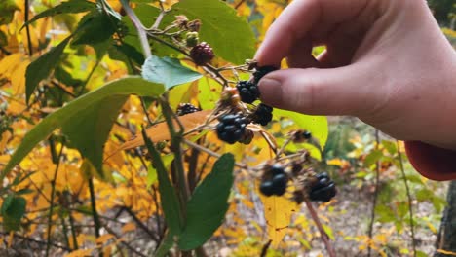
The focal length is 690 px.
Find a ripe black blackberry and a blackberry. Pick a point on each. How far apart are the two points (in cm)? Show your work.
Ripe black blackberry: pixel (275, 181), depth ≈ 33.6 cm
Blackberry: pixel (232, 128), depth ≈ 35.7 cm
Difference across the image ≈ 3.3 cm
Depth difference = 35.7 - 33.6 = 2.1 cm
Total distance = √(difference across the image² + depth difference²) = √(3.3² + 2.1²) = 3.9 cm
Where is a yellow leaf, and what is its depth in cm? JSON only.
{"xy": [163, 129], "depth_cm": 41.0}
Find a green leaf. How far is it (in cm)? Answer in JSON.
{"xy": [166, 191], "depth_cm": 34.5}
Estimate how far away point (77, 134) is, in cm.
40.8
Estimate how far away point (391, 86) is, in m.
0.443
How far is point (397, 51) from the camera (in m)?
0.446
